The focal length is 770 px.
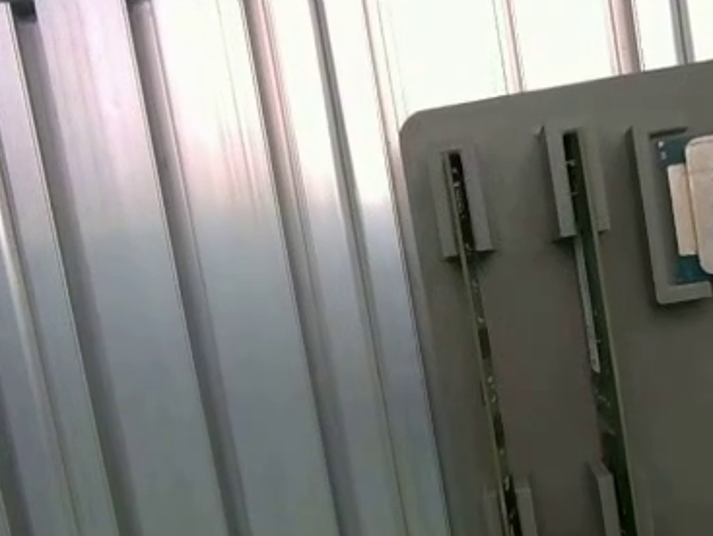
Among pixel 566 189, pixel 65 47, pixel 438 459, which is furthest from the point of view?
pixel 65 47

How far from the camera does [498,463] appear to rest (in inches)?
9.49

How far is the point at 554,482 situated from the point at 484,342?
5.3 cm

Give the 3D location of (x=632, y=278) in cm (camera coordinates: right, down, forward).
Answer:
(9.0, 0.3, 24.3)

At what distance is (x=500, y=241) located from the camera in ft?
0.822

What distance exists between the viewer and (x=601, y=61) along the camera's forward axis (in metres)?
0.258

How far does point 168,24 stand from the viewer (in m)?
0.283

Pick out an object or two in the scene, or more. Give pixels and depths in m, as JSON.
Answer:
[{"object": "ram", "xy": [492, 404], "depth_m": 0.243}]

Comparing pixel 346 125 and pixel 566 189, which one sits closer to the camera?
pixel 566 189

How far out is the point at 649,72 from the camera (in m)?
0.246

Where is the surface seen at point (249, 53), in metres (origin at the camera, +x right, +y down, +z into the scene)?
(-0.036, -0.073, 0.279)

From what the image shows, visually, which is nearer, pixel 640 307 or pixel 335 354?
pixel 640 307

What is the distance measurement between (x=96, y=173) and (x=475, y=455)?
0.165 m

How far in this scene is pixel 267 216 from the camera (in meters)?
0.276

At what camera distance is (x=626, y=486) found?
225 mm

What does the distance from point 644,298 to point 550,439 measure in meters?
0.056

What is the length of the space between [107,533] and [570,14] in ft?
0.805

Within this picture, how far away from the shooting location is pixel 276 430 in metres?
0.273
